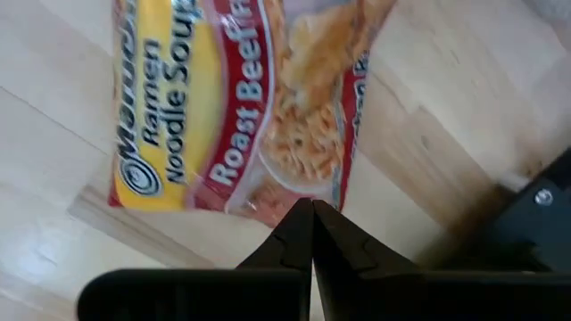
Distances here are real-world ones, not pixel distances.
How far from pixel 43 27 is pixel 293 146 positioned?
4.91 inches

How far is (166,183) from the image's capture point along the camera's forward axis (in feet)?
0.408

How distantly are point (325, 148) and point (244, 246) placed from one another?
0.299 ft

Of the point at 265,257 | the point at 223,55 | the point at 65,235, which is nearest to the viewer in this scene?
the point at 265,257

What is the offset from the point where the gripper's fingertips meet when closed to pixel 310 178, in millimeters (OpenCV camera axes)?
(1, -11, 22)

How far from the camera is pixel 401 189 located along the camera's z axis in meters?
0.183

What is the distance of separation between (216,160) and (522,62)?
179 mm

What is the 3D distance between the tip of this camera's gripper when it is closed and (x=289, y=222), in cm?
2.9

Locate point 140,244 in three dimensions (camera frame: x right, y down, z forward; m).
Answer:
(-0.087, 0.049, 0.173)

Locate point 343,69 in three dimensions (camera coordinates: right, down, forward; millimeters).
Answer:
(24, -39, 119)

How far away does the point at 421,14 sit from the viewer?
148 millimetres

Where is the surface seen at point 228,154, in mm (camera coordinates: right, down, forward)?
(-24, -3, 120)

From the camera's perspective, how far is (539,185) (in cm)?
16.7

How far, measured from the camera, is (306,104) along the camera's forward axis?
11.8 centimetres

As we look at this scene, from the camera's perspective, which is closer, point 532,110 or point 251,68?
point 251,68

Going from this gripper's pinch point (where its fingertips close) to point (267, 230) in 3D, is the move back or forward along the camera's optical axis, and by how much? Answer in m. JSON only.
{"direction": "forward", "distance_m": 0.072}

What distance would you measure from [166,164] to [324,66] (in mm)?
76

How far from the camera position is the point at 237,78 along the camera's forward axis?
0.355 feet

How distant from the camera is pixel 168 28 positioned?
100mm

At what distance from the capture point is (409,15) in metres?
0.148

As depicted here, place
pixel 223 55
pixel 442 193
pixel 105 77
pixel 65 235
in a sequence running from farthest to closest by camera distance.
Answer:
pixel 442 193
pixel 65 235
pixel 105 77
pixel 223 55

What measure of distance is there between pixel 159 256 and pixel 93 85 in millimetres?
104

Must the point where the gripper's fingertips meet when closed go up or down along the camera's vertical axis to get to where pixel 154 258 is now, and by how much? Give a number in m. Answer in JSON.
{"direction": "down", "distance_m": 0.040}

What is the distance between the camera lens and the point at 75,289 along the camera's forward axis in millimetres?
178

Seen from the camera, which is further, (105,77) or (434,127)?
(434,127)

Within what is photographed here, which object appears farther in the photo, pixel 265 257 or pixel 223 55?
pixel 223 55

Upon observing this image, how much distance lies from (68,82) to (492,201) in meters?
0.260
